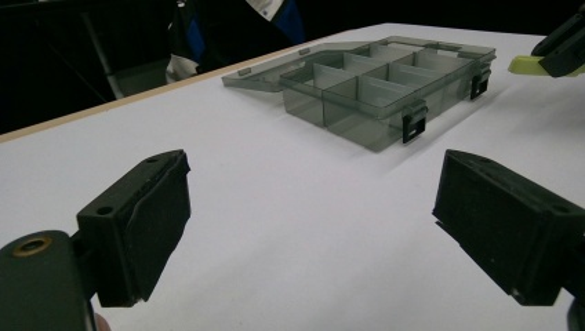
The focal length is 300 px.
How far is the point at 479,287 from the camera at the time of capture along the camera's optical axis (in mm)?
147

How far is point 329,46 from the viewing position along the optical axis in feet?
1.714

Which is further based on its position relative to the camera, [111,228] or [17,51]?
[17,51]

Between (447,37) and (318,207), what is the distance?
49.0cm

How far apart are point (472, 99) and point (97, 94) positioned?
1769 mm

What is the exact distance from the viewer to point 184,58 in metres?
0.995

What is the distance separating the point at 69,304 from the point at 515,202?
9.1cm

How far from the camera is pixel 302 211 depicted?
0.659 feet

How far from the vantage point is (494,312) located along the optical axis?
13.6 centimetres

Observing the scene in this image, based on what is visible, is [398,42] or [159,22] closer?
[398,42]

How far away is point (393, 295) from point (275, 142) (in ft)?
0.556

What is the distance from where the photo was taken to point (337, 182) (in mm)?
222

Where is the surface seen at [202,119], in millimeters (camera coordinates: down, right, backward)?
(-52, -101, -335)

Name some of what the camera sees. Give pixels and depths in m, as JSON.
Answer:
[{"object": "box", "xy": [385, 83], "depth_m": 0.268}, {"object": "clip", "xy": [527, 65], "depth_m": 0.244}]

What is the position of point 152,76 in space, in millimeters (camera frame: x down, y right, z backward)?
(-454, -712, -1514)

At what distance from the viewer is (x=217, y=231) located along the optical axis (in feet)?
0.631

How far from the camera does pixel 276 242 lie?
7.13 inches

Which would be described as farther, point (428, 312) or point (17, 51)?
point (17, 51)
